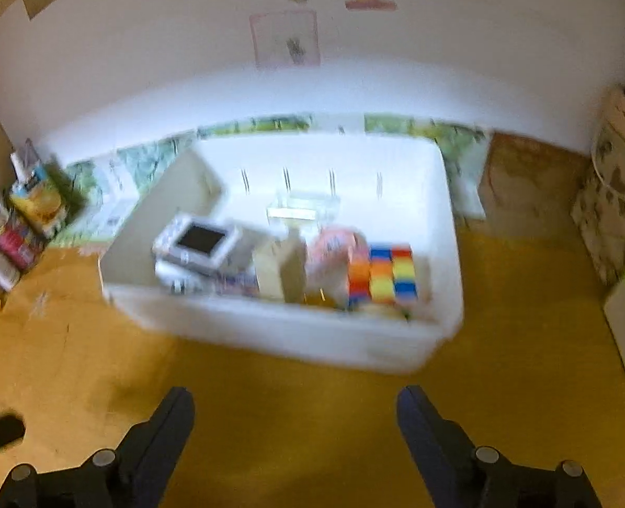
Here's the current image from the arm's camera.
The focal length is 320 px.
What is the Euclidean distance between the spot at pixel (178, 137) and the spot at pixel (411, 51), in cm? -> Roughly 31.0 cm.
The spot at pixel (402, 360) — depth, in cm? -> Roughly 22.6 cm.
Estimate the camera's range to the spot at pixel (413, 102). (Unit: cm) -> Roughly 32.8 cm.
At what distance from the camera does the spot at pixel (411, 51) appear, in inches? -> Roughly 11.2 in.
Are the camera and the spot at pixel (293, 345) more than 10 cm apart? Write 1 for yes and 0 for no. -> 1
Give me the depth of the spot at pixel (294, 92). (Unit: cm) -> Roughly 34.3 cm.
